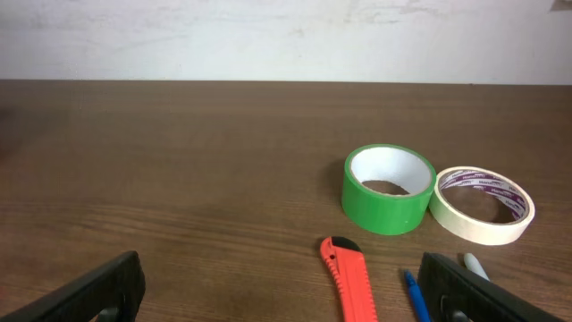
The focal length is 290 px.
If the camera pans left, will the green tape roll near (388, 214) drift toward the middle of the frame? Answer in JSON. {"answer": "no"}
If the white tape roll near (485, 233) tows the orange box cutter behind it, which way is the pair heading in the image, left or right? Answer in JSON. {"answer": "right"}
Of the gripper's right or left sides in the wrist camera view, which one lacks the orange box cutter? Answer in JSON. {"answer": "left"}
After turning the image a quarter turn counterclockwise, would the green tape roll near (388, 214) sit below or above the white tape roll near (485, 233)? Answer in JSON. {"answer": "below"}
